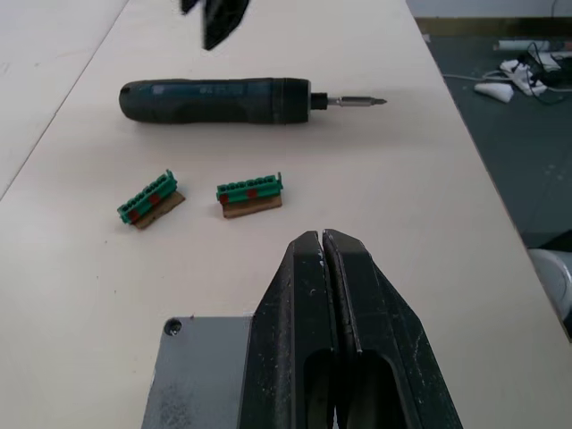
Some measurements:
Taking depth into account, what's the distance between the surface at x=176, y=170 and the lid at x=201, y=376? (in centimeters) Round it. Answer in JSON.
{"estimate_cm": 18}
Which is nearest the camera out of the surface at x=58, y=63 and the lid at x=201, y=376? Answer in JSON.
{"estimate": "lid at x=201, y=376"}
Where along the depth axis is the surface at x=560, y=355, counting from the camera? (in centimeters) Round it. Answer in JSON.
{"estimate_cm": 18}
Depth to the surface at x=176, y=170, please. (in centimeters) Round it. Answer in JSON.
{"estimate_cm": 27}
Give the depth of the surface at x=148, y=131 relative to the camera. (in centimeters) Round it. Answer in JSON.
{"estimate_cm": 30}
